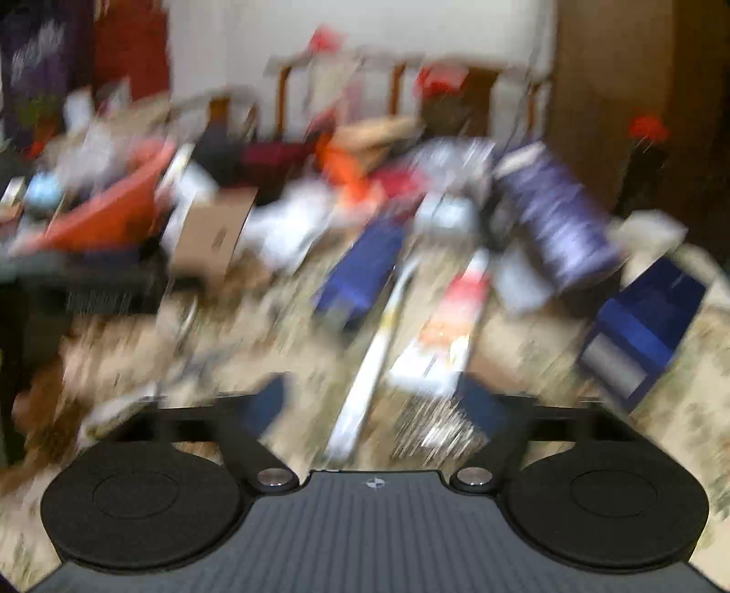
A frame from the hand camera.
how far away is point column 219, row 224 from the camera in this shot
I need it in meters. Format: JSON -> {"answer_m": 0.267}
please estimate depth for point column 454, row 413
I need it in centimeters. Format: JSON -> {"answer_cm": 19.4}
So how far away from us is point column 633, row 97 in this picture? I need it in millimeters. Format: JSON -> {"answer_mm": 550}
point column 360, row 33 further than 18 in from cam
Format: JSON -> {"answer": true}
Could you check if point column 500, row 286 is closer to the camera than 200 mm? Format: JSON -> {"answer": false}
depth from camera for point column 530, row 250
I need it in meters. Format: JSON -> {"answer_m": 0.263}
